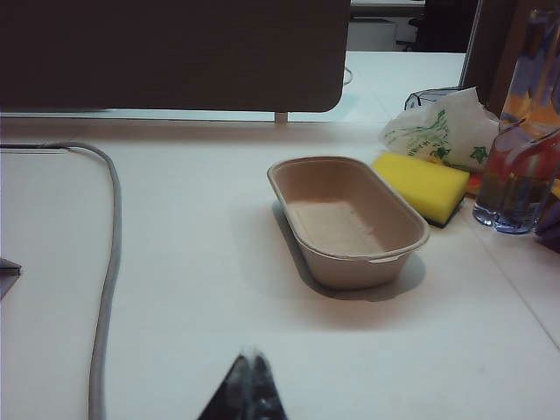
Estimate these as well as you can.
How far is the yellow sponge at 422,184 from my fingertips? 37.0 cm, roughly.
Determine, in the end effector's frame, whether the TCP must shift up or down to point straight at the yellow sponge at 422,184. Move down.
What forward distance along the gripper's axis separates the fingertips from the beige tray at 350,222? Roughly 28.9 cm.
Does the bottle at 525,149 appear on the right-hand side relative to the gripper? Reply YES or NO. YES
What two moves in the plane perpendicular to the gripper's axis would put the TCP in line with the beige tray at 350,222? Move 7.2 cm to the right and 15.0 cm down.
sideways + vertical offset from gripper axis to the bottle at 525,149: The in-plane displacement from the gripper axis to the bottle at 525,149 amounts to 23.2 cm to the right and 6.9 cm down.
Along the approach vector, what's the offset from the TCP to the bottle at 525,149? The bottle at 525,149 is 29.7 cm ahead.
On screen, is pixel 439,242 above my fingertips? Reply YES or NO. YES.
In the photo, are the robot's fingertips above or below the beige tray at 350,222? The robot's fingertips appear below the beige tray at 350,222 in the photo.
